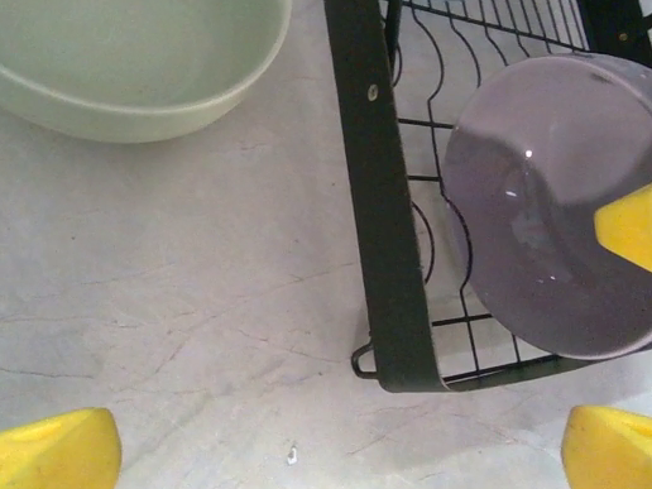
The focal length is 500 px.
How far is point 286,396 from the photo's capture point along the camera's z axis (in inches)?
10.22

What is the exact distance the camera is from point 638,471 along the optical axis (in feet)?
0.233

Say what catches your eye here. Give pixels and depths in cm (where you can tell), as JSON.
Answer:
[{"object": "black wire dish rack", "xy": [369, 171]}, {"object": "pale green bowl", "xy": [104, 29], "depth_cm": 25.9}, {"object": "glossy lavender plastic bowl", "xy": [559, 195], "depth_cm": 27.5}]

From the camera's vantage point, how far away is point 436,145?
1.154 feet

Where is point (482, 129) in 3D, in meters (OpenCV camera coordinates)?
(0.090, -0.066, 0.285)

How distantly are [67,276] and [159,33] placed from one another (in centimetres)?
14.1

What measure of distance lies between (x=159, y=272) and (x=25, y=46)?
126mm

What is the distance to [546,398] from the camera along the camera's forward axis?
346mm

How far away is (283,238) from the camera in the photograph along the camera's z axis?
0.280 meters

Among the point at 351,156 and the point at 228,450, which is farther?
the point at 351,156

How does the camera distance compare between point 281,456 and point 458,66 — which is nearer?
point 281,456

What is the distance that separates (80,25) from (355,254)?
19.1 centimetres

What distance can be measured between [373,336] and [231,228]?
9.6cm

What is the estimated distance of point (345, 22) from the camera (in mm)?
302

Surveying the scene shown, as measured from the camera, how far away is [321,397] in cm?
26.8

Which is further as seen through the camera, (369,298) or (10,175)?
(369,298)

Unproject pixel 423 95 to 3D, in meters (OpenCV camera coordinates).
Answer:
(0.071, -0.108, 0.358)

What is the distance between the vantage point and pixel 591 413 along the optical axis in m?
0.084
